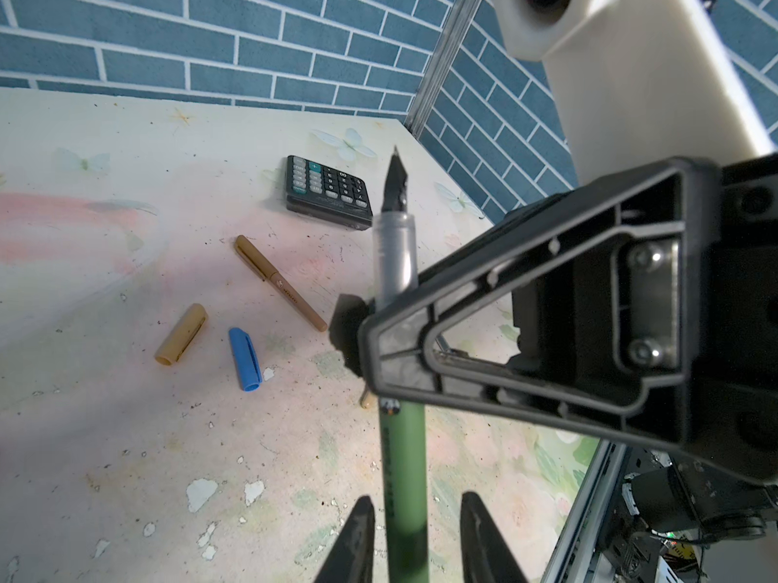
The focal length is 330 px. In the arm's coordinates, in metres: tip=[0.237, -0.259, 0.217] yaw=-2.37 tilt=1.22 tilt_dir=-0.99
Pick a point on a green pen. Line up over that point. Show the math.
Green pen: at (403, 454)
Where the gripper would land: (412, 508)
Error right in the image ≈ -0.011 m
Error up in the image ≈ 0.007 m
Image right, in the arm's axes = (cos(yaw), sin(yaw)) = (cos(-2.37), sin(-2.37)) = (-0.717, -0.697)
Image up, in the arm's axes = (-sin(yaw), cos(yaw)) = (0.697, -0.717)
Move = error right × image right + error up × image up = -0.011 × (-0.717, -0.697) + 0.007 × (0.697, -0.717) = (0.013, 0.003) m
Goal = tip + move = (0.237, -0.259) + (0.013, 0.003) = (0.250, -0.256) m
Distance to move = √(0.013² + 0.003²) = 0.013 m
Already lined up (within 0.02 m)? 0.013 < 0.02, so yes
